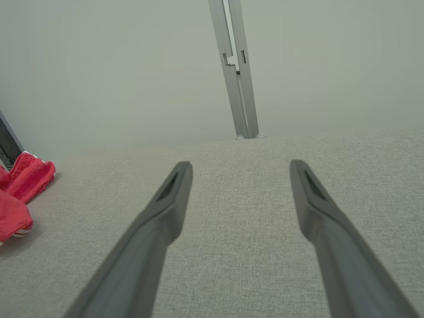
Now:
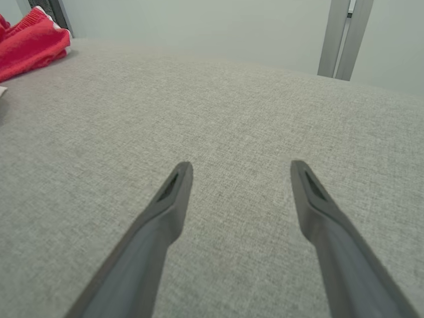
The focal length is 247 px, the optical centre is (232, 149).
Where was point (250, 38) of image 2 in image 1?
[181, 122]
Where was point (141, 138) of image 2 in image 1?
[132, 211]
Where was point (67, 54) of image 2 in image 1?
[55, 177]
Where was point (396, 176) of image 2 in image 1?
[256, 186]
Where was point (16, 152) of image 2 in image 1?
[64, 241]
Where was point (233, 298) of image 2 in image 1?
[193, 252]
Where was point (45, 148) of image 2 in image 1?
[80, 234]
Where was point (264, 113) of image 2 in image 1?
[194, 176]
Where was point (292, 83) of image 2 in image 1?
[209, 153]
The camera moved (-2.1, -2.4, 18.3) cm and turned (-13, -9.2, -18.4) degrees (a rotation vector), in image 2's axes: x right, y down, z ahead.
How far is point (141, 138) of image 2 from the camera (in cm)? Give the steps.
Same point in image 1: (132, 211)
Lens distortion: small
Corrected for the turn = (132, 211) rotated by (13, 9.2, 18.4) degrees = (172, 127)
Parallax in x = 172 - 141 = 31 px
Pixels from centre = 172 - 232 = -60 px
Depth = (focal length * move right - pixels from centre * move ahead) / parallax = (247 * (-2.1) - (-60) * 18.3) / 31 = (-518.7 - (-1098)) / 31 = 579.3 / 31 = 18.7 cm
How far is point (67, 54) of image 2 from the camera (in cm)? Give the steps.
Same point in image 1: (55, 177)
Lens distortion: small
Corrected for the turn = (55, 177) rotated by (13, 9.2, 18.4) degrees = (114, 74)
Parallax in x = 114 - 67 = 47 px
Pixels from centre = 114 - 232 = -118 px
Depth = (focal length * move right - pixels from centre * move ahead) / parallax = (247 * (-2.1) - (-118) * 18.3) / 47 = (-518.7 - (-2159.4)) / 47 = 1640.7 / 47 = 34.9 cm
